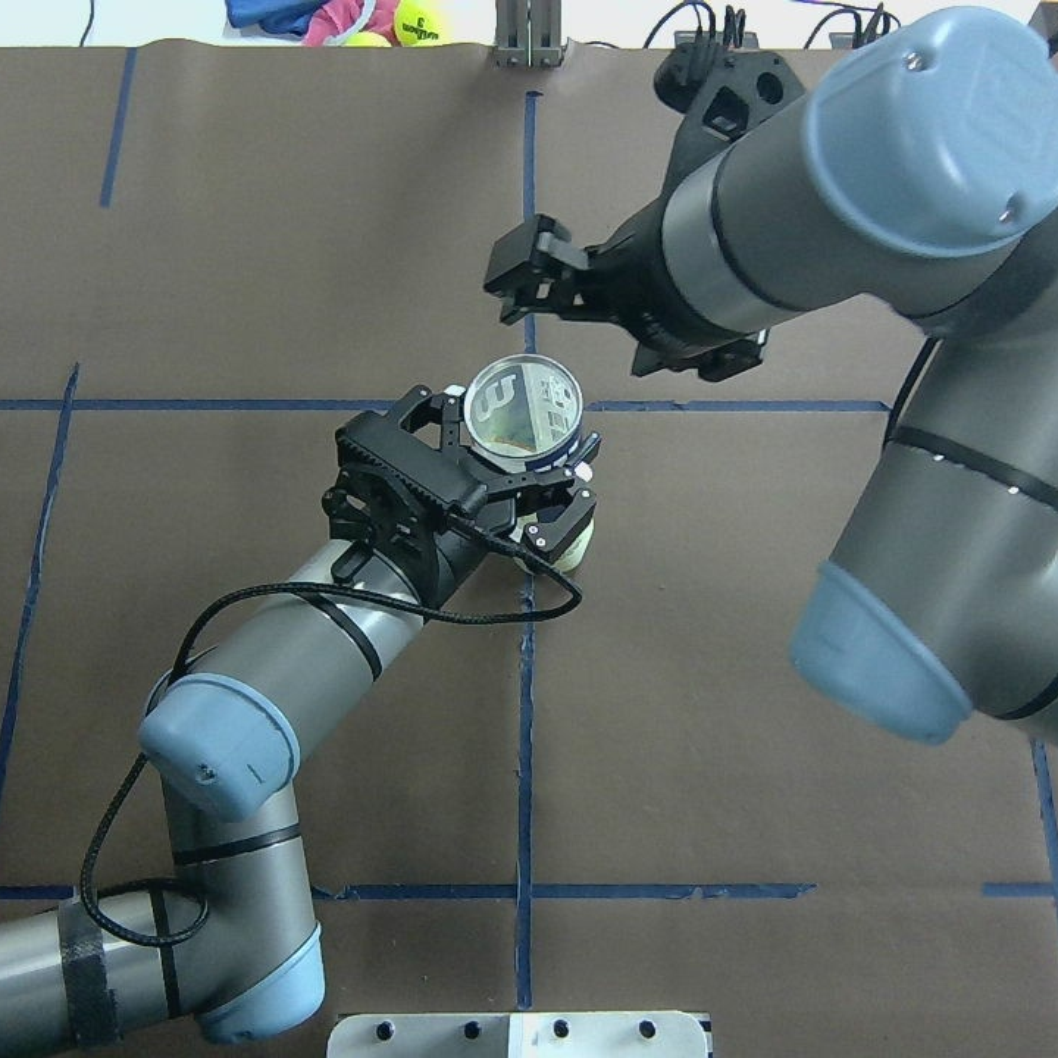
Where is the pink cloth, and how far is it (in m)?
(335, 18), 1.160 m
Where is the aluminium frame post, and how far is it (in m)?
(528, 33), 0.992 m
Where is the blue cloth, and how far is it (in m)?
(285, 19), 1.171 m
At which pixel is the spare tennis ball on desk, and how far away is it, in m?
(415, 22), 1.123 m
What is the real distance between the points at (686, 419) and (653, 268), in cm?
44.6
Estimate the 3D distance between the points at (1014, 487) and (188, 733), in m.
0.387
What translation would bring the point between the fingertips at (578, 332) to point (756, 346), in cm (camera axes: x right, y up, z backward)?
9.2, -2.1, 7.4
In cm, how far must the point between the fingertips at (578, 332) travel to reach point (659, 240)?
16.4
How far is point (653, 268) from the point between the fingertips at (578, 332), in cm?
16.5
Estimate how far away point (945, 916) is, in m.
0.755
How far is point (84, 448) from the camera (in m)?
0.879
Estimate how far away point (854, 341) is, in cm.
92.8
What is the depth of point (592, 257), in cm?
51.1
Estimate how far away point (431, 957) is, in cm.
73.9
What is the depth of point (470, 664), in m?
0.817
